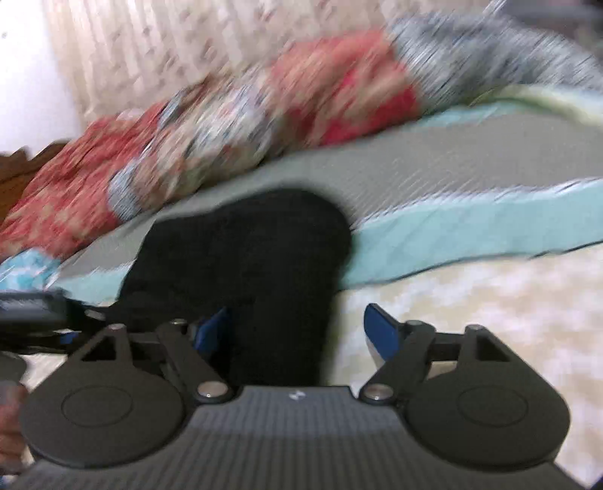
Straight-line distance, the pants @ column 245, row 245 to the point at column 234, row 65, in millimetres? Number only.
1037
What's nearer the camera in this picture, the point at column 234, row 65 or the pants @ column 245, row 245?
pants @ column 245, row 245
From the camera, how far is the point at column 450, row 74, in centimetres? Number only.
35.1
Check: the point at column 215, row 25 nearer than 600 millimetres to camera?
No
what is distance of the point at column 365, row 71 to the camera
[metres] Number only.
0.383
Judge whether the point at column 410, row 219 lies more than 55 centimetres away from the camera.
No
